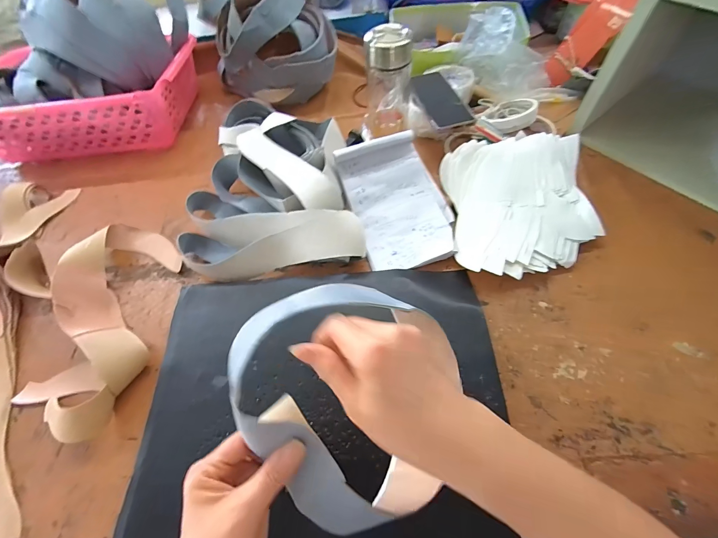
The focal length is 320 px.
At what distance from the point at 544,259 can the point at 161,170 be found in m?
0.723

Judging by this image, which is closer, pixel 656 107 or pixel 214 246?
pixel 214 246

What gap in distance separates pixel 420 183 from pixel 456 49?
1.086 ft

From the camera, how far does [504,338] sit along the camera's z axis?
0.418 m

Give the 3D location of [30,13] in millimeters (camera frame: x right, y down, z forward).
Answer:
(-540, -421, 535)

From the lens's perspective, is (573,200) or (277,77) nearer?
(573,200)

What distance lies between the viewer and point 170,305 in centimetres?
48.1

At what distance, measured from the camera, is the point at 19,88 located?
569 millimetres

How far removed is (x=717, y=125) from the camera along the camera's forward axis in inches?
23.70

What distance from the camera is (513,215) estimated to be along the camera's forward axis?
0.498 m

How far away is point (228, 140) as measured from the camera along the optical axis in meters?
0.602

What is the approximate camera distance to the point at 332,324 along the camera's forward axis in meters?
0.239

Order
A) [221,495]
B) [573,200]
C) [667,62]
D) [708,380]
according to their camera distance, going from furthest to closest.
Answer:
[667,62] → [573,200] → [708,380] → [221,495]

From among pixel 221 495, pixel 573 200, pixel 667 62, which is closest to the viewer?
pixel 221 495

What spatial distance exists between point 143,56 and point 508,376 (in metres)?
0.790

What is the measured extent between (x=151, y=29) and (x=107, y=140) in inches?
8.50

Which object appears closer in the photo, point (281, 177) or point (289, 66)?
point (281, 177)

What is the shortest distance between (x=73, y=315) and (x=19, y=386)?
11.2cm

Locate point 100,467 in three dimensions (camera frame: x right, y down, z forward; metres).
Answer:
(-0.300, 0.231, 0.378)

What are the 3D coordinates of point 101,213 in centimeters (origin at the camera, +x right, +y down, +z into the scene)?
(-44.9, -9.8, 56.7)

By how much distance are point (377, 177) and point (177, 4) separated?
1.799 feet

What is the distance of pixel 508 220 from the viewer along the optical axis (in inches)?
19.46

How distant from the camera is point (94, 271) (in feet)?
1.556
